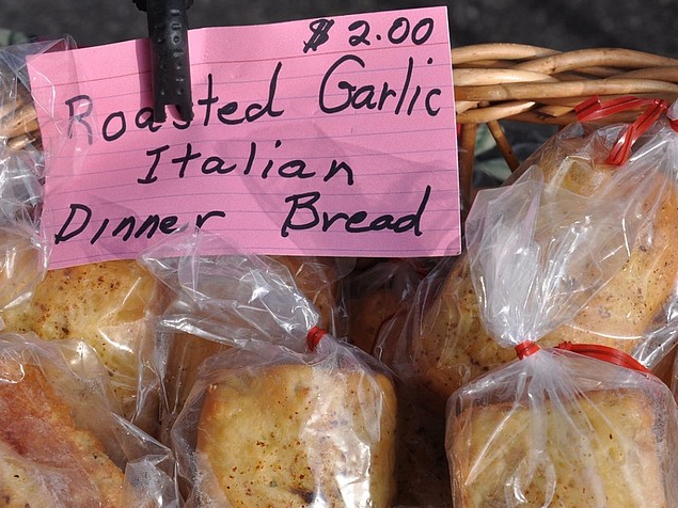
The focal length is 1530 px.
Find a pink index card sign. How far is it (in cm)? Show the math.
Pixel: (256, 142)
Opposite edges: (46, 157), (455, 127)
Apparent size = √((455 - 46)² + (157 - 127)²) = 410 px
Physical size ≈ 13.0 cm
Depth = focal length × physical size / apparent size = 1530 × 13.0 / 410 = 48.5 cm
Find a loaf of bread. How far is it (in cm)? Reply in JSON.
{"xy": [18, 507], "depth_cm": 42.8}
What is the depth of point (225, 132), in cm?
49.3
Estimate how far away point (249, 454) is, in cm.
43.8
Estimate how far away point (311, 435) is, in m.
0.435
